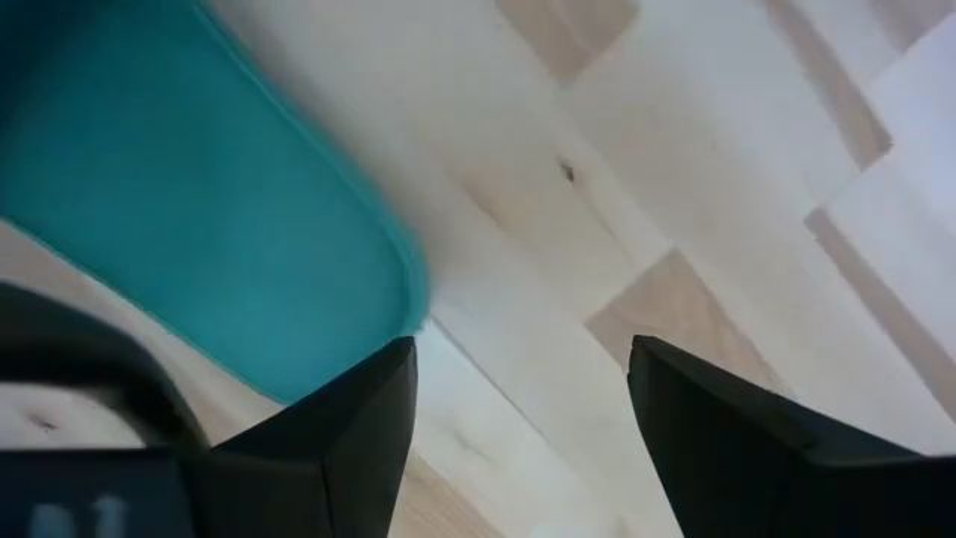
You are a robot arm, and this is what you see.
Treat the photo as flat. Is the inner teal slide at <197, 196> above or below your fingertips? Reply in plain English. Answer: The inner teal slide at <197, 196> appears above the fingertips in the photo.
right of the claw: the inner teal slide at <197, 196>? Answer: Nope.
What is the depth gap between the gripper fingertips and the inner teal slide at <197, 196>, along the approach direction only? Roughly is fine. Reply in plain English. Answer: The forward distance from the fingertips along the tool axis to the inner teal slide at <197, 196> is 8 centimeters.
